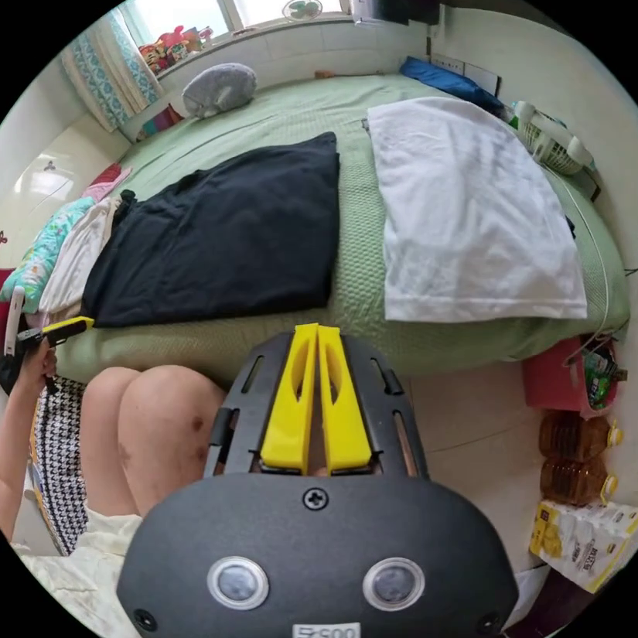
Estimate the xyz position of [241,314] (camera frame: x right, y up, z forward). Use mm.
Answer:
(-103, 7, 277)

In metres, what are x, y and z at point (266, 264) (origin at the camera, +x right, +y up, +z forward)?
(-0.071, 0.074, 0.284)

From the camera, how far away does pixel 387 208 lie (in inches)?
9.88

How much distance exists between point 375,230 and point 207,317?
10.51 inches

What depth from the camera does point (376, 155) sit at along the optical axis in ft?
0.882

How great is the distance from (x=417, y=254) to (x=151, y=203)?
68.0 cm

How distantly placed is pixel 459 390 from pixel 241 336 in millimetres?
732

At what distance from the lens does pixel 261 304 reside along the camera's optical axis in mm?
269

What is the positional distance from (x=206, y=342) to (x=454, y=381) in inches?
29.80

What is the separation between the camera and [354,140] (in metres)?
0.377

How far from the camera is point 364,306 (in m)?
0.258

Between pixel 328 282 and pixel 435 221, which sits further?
pixel 328 282

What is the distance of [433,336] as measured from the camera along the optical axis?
0.248m

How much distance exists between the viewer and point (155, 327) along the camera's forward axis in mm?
314

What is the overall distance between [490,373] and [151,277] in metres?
1.048

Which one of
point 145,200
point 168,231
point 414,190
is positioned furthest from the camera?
point 145,200

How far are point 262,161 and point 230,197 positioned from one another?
4.79 inches

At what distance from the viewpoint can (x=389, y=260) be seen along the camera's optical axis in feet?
0.779

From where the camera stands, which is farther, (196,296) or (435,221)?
(196,296)

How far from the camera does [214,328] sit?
0.289m

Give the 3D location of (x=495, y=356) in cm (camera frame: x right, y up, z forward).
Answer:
(26.7, -5.2, 26.0)

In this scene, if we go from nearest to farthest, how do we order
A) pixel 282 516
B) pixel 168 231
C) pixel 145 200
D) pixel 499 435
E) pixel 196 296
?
1. pixel 282 516
2. pixel 196 296
3. pixel 168 231
4. pixel 145 200
5. pixel 499 435
